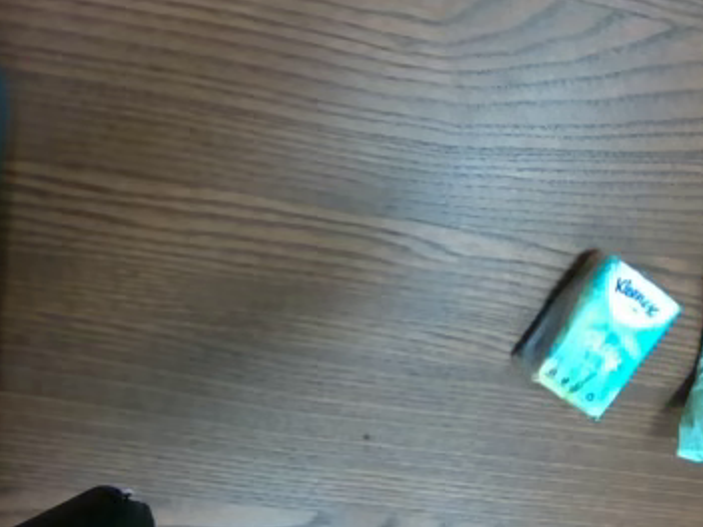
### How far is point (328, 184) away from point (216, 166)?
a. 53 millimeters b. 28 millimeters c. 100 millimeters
a.

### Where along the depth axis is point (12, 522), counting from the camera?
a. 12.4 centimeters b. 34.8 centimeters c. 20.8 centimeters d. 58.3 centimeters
b.

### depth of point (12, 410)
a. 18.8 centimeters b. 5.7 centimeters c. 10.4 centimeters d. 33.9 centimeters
d.

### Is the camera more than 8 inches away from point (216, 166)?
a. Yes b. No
a.

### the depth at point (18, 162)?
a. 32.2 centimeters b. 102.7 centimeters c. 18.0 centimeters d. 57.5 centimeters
a.

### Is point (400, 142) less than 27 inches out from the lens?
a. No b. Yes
b.

